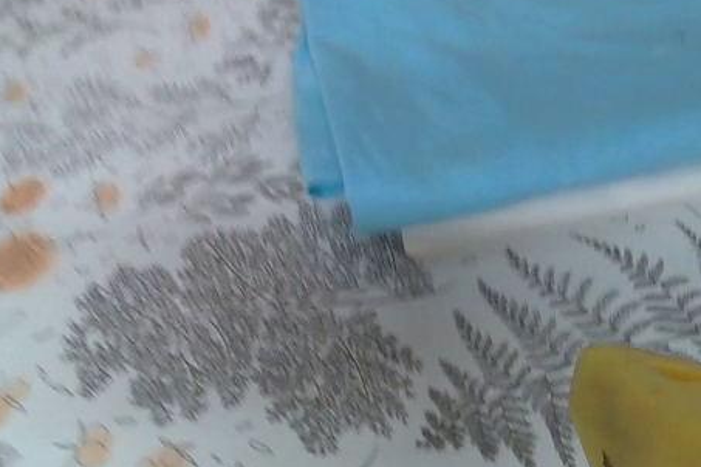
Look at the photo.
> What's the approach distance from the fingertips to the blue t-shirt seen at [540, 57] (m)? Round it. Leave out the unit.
0.19
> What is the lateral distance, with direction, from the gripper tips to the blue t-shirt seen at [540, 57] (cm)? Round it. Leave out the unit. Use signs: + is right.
+12
